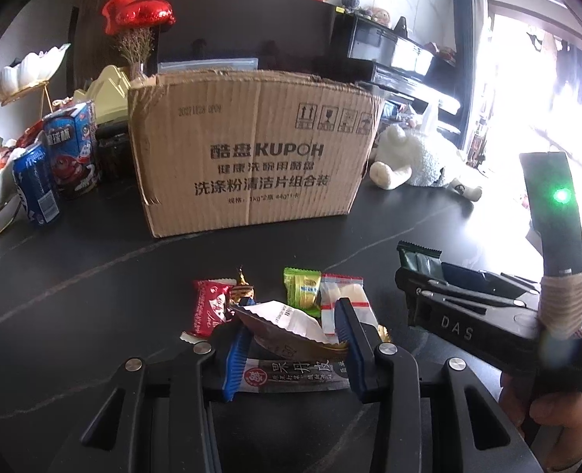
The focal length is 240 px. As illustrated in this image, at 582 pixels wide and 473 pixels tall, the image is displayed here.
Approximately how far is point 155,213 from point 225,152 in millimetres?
88

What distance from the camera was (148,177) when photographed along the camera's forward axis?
0.175 metres

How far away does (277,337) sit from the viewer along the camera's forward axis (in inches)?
3.63

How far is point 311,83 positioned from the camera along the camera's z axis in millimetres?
170

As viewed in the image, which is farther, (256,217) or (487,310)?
(256,217)

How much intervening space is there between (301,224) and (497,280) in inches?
8.34

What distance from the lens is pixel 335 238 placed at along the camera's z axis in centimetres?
26.0

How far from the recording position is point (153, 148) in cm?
16.0

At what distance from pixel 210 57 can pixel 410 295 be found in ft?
5.498

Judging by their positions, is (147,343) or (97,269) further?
(97,269)

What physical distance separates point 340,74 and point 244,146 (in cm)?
169.9

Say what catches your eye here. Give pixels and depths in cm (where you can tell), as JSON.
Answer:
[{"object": "gold-wrapped candy", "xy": [243, 286], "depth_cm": 18.0}, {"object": "brown packet", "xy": [284, 341], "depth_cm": 9.3}, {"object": "green candy", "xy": [303, 290], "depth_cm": 18.6}, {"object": "blue can", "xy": [35, 185]}, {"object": "red packet", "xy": [211, 305], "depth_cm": 15.7}, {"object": "white crinkled snack packet", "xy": [293, 317], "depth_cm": 10.3}]

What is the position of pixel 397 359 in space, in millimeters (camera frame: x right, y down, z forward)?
(35, 41, 66)

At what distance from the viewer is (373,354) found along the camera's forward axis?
2.85 inches

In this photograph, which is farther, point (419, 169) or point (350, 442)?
point (419, 169)

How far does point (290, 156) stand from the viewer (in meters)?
0.213

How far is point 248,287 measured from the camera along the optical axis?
0.585 ft

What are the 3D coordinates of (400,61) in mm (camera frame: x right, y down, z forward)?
(895, -1464, 1436)
